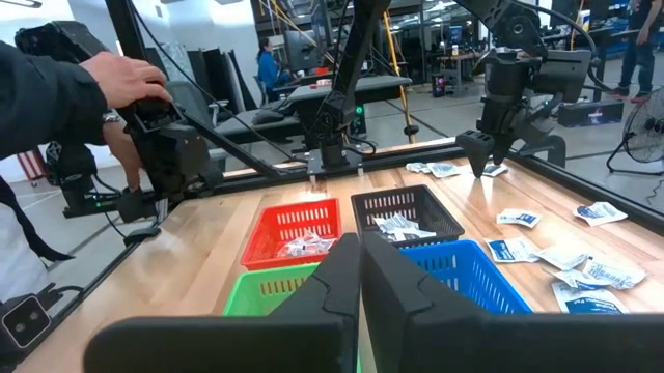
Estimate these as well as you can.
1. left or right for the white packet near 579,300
Right, judging by the image.
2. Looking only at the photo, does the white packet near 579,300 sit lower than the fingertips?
Yes.
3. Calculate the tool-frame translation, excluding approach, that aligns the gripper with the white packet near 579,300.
Move the gripper 21.8 cm right and 15.0 cm down.
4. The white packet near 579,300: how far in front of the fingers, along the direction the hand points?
15.5 cm in the pointing direction.
